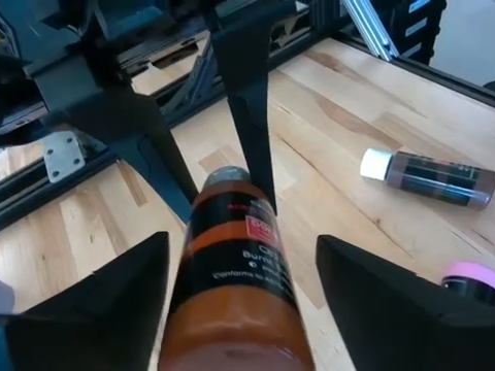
Q: If I tell you to grab whichever is farther right in the image, which do you take, the small brown bottle at (461,184) or the white cap at (376,159)?
A: the small brown bottle
Q: Dragging a cursor across the photo from the left edge to the right edge, which would it pass first, the small brown bottle at (461,184) or the white cap at (376,159)?
A: the white cap
